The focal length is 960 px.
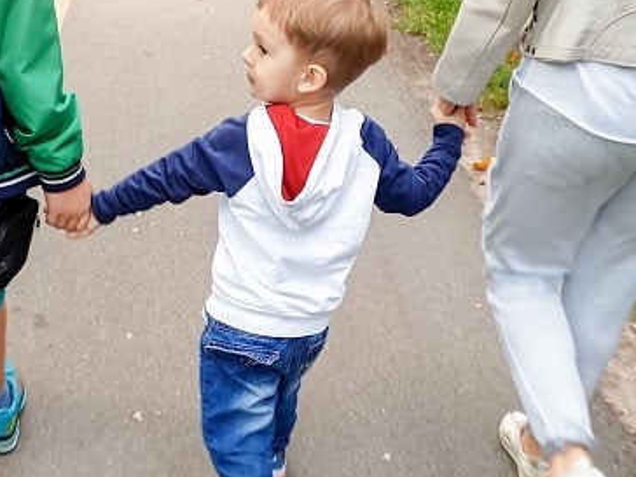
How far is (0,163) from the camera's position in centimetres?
195

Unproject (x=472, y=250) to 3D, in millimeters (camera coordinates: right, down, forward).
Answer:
(653, 55, 4162)

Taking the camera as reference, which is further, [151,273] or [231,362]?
[151,273]

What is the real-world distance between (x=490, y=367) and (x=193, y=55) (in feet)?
11.0

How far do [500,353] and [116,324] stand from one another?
54.8 inches

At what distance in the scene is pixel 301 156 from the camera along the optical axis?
202cm

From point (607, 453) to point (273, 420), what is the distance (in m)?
1.28

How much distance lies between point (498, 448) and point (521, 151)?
3.69ft

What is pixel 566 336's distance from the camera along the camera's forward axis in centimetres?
251

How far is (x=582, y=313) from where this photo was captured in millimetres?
2613

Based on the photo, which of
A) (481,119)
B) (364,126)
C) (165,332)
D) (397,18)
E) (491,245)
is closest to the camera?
(364,126)

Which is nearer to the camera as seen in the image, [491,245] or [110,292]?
[491,245]

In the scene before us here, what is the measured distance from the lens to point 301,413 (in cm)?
307

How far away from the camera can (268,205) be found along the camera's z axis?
2.06 meters

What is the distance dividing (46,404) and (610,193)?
178 centimetres

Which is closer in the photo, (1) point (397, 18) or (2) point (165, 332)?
(2) point (165, 332)

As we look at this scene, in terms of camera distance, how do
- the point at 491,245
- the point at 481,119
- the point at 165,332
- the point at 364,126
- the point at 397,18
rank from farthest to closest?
the point at 397,18, the point at 481,119, the point at 165,332, the point at 491,245, the point at 364,126

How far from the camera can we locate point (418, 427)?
308 cm

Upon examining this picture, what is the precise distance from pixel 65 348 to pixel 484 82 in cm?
172

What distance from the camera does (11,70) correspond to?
185 cm

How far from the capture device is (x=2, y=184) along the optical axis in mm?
1965

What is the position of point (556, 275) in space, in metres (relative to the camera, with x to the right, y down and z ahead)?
(0.61, 0.10, 2.53)

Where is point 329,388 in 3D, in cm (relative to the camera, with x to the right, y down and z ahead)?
(4, 50, 321)
